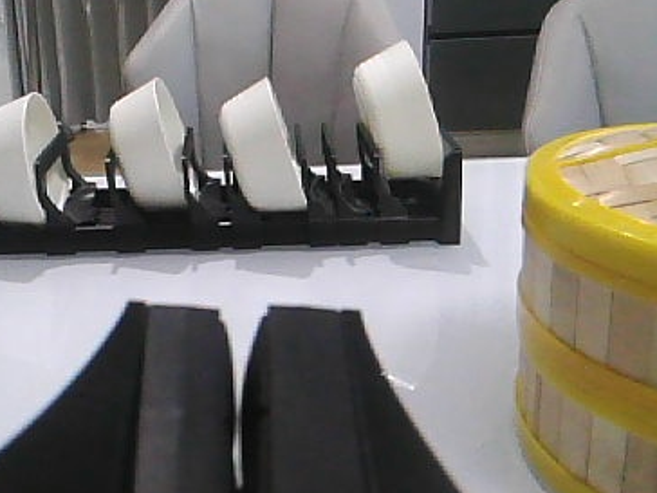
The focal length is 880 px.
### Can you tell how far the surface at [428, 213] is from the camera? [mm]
725 mm

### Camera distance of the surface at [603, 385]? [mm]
396 mm

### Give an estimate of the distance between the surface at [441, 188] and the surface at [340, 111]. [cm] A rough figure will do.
80 cm

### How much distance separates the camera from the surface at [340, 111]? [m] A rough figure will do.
1.49 m

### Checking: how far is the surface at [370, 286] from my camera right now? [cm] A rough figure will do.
66 cm

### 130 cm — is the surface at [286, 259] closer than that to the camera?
Yes

